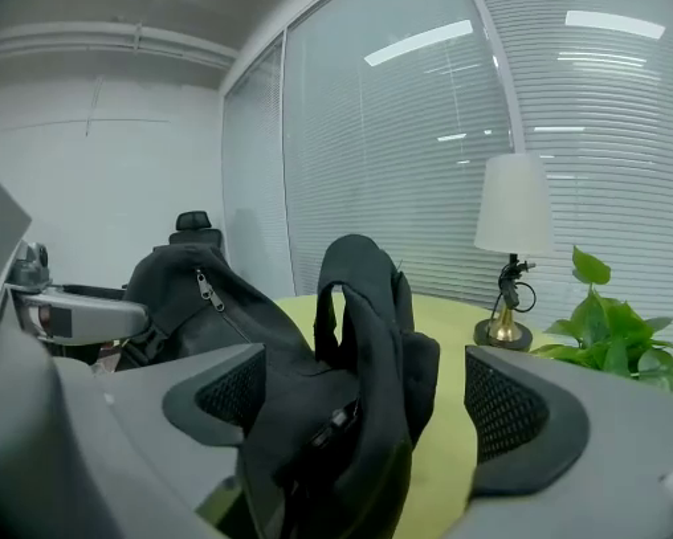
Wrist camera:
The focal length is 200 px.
In camera coordinates, the point at (445, 318) has a depth of 0.519 m.
Checking the point at (235, 151) against the point at (486, 166), the farther from the camera turns out to be the point at (235, 151).
The range offset of the point at (176, 217) beyond the point at (423, 78) is 1.218 m.
Straight-line distance, the point at (290, 310) to the point at (486, 166): 0.706 m.
Taking depth into account, the point at (445, 318) and the point at (235, 151) are 1.930 m apart.
The point at (490, 90) appears at a camera distance of 0.358 m.
